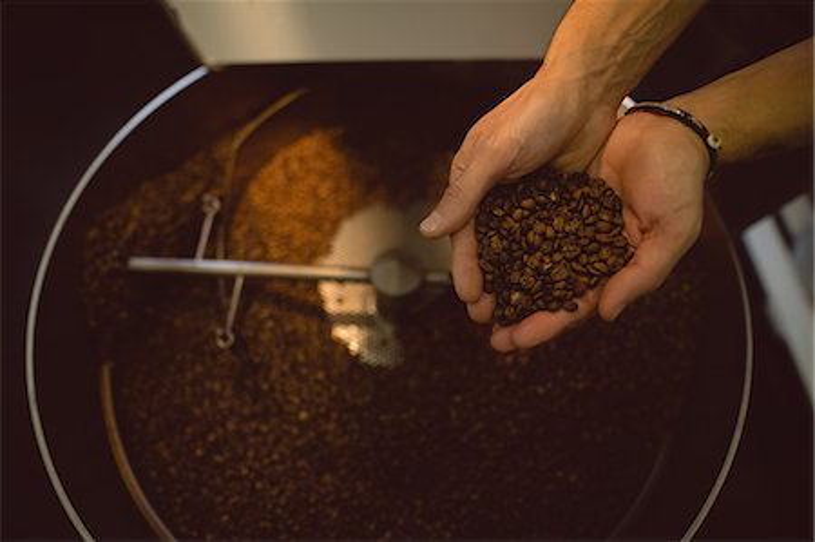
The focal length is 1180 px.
**Please tell me the depth of the beaded bracelet near [687, 122] as seen from the camera.
a: 40 centimetres
b: 82 centimetres
c: 170 centimetres
d: 19 centimetres**
b

